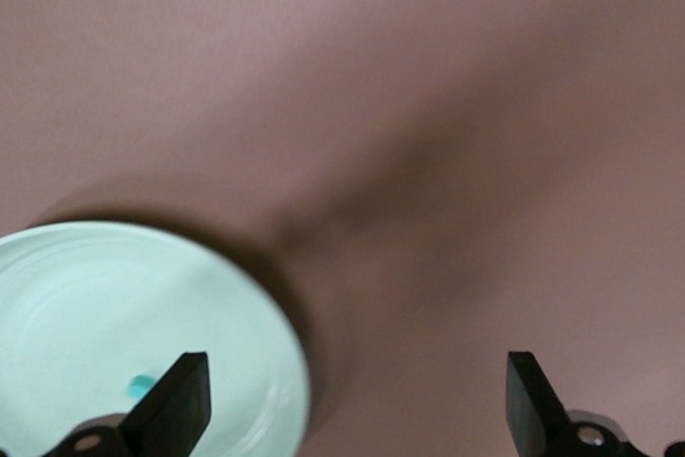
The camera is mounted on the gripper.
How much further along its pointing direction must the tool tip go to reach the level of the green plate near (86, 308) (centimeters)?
About 9.4 centimeters, forward only.
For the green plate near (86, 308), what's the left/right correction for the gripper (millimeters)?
149 millimeters left or so.
